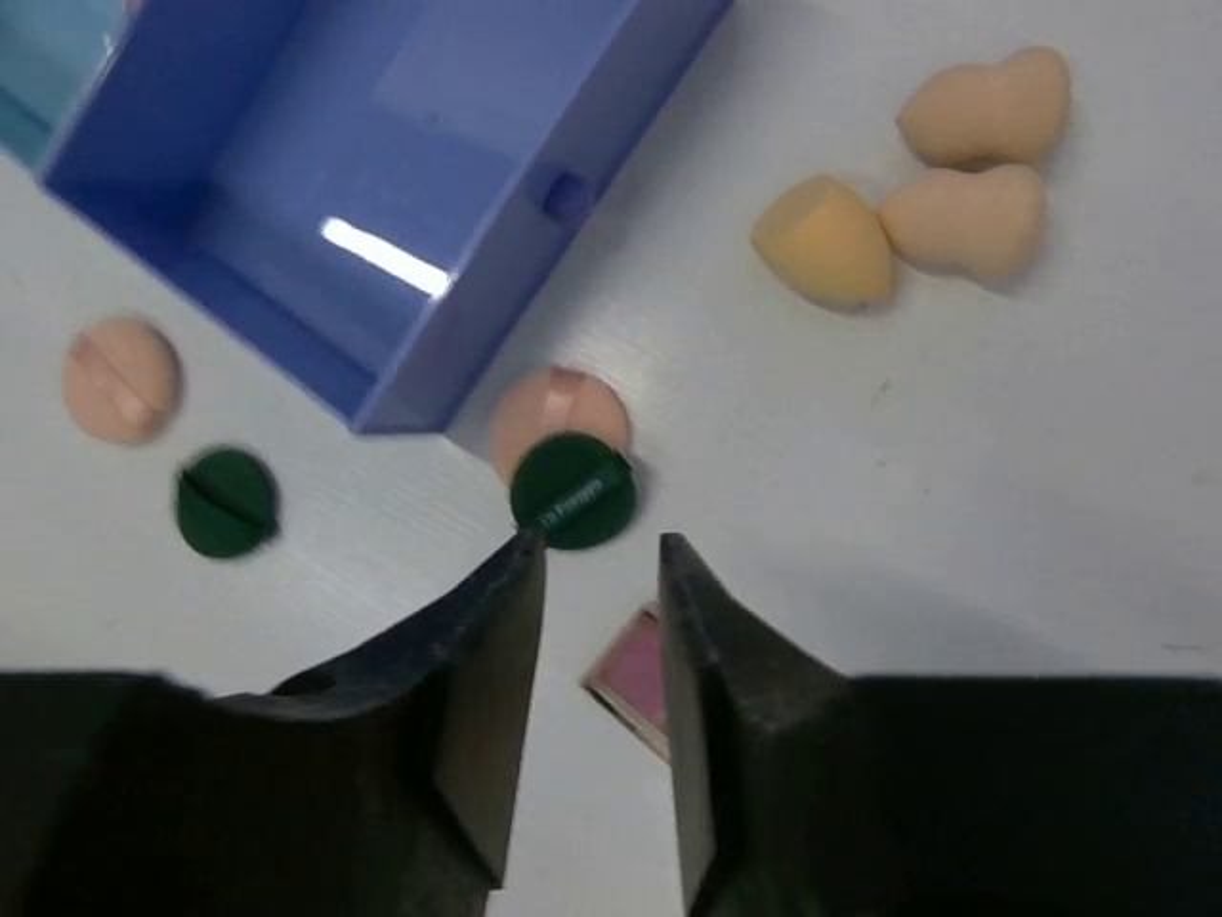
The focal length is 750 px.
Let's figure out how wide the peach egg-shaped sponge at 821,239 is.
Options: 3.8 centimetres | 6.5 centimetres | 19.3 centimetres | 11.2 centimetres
3.8 centimetres
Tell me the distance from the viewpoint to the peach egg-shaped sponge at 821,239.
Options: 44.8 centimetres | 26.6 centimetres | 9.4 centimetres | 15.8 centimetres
26.6 centimetres
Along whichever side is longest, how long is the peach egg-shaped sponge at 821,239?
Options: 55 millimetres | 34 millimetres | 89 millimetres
55 millimetres
